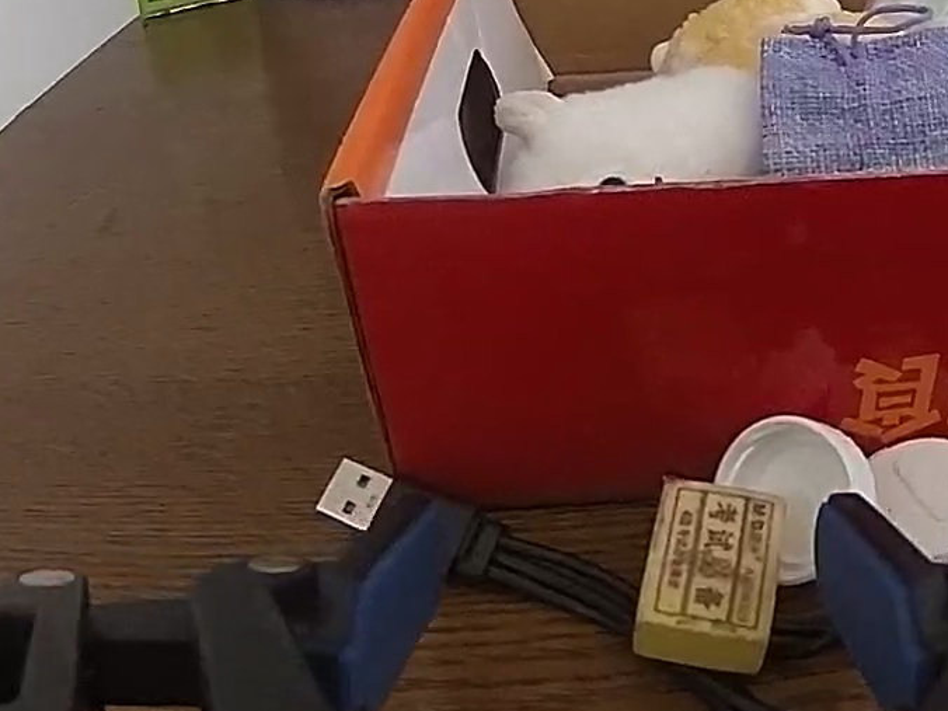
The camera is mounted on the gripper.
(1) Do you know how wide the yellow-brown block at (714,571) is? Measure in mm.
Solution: 22
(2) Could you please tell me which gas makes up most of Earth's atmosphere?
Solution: Nitrogen
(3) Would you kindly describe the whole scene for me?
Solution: A red box with an orange side sits on a dark wooden surface, holding plush toys and a bluish-purple drawstring pouch. In front of it are a black cable with a USB connector, a yellowish eraser-like block with printed characters, and round white objects. Dark gripper fingers with blue pads reach in from the bottom of the view.
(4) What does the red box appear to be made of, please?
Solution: Cardboard
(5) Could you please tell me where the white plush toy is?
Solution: Inside the box
